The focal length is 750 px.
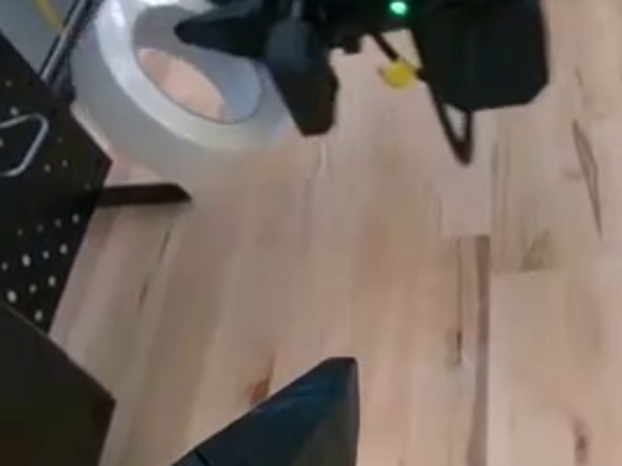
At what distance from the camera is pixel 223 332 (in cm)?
49.3

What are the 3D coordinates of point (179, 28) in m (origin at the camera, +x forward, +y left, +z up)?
(0.456, 0.072, 0.116)

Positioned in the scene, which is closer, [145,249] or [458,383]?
[458,383]

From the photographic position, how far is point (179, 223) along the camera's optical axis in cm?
56.4

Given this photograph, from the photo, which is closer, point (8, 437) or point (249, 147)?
point (8, 437)

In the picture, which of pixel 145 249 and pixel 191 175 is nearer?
pixel 191 175

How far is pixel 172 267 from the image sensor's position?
53.9 cm

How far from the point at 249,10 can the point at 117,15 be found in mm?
68

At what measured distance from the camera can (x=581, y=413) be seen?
386 mm

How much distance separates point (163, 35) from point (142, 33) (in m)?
0.014

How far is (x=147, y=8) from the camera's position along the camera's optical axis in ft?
1.442

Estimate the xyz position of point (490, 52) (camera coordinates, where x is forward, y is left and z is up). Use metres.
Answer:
(0.341, -0.083, 0.083)

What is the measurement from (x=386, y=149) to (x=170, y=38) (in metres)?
0.168

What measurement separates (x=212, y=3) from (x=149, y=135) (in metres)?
0.100

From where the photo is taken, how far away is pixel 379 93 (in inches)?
23.04

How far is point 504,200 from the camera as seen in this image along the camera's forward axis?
1.600ft

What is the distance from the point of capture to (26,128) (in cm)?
51.0

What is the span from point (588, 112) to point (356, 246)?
19.0 cm

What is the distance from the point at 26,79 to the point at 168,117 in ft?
0.513

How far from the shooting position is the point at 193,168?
42.4 centimetres

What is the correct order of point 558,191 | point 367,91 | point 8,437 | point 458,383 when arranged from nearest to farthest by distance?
point 8,437 < point 458,383 < point 558,191 < point 367,91

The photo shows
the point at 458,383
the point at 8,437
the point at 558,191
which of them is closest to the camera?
the point at 8,437

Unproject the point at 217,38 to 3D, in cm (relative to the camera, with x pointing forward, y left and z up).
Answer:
(44.7, 5.0, 11.0)
